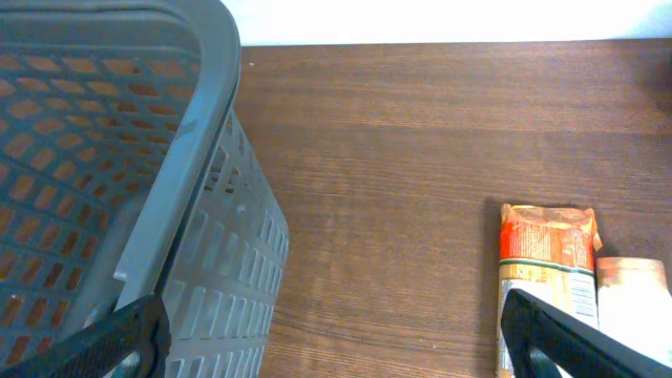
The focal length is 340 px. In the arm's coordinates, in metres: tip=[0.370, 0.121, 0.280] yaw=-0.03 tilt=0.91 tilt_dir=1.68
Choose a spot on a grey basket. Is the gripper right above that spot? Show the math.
Grey basket: pixel (127, 197)
Where the gripper would land: (383, 339)
Offset right in the picture ≈ -0.318 m
Offset up in the picture ≈ 0.166 m
Picture right, in the arm's axes = (cos(yaw), sin(yaw)) = (cos(-0.03), sin(-0.03)) = (1.000, -0.030)
Picture up, in the arm's axes = (-sin(yaw), cos(yaw)) = (0.030, 1.000)
Move = offset right * picture right + offset up * picture up = -0.318 * (1.000, -0.030) + 0.166 * (0.030, 1.000) = (-0.313, 0.176) m
Target = tip + move = (0.370, 0.121) + (-0.313, 0.176) = (0.057, 0.297) m
Length of the move = sqrt((-0.313)^2 + 0.176^2) = 0.359 m
Lined up (within 0.02 m)? 0.359 >= 0.02, so no
